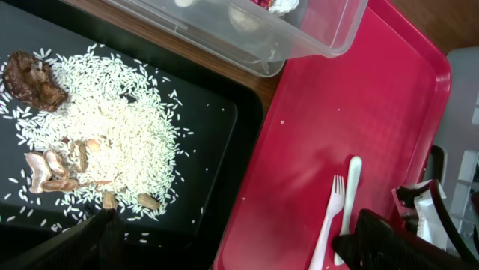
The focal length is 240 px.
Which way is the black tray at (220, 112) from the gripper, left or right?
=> That's left.
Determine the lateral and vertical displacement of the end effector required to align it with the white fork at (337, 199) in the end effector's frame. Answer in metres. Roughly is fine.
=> Move the gripper 0.13 m right and 0.15 m down.
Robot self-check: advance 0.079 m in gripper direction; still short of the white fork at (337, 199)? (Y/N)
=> Y.
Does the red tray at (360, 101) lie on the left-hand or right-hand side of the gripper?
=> Looks like right.
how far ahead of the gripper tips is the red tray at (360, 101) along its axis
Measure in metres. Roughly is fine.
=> Roughly 0.25 m.
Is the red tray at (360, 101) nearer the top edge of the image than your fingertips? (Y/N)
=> Y.
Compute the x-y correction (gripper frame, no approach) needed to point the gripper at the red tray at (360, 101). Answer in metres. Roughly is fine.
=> The alignment correction needed for the red tray at (360, 101) in the end effector's frame is 0.17 m right and 0.03 m down.
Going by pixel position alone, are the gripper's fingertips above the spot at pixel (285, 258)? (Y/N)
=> Y.
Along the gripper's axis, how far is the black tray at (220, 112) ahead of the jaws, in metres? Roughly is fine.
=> I'd say 0.17 m.
